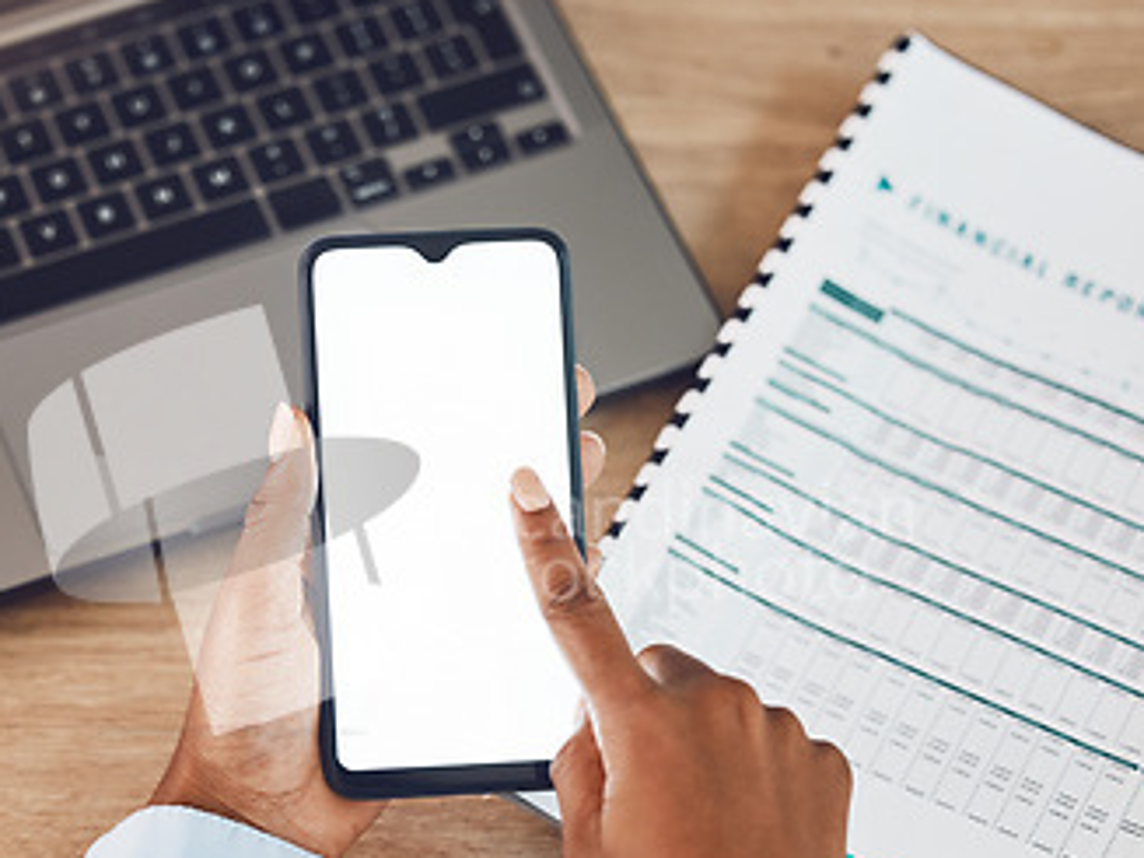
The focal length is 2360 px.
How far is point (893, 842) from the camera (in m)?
0.697
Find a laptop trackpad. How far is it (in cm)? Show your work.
Pixel: (134, 425)
Endpoints: (12, 457), (285, 383)
Apparent size = sqrt((285 - 12)^2 + (457 - 383)^2) = 283 px
Physical size ≈ 8.9 cm
Depth = focal length * physical size / apparent size = 2360 * 8.9 / 283 = 74.2 cm
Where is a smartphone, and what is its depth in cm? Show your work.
Pixel: (442, 527)
Endpoints: (435, 793), (442, 232)
Apparent size = sqrt((442 - 435)^2 + (793 - 232)^2) = 561 px
Physical size ≈ 16.3 cm
Depth = focal length * physical size / apparent size = 2360 * 16.3 / 561 = 68.6 cm
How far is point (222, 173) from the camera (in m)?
0.775
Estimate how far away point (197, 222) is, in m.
0.770
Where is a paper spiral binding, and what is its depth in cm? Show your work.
Pixel: (757, 281)
Endpoints: (603, 548), (904, 36)
Apparent size = sqrt((904 - 603)^2 + (548 - 36)^2) = 594 px
Physical size ≈ 18.8 cm
Depth = focal length * physical size / apparent size = 2360 * 18.8 / 594 = 74.7 cm
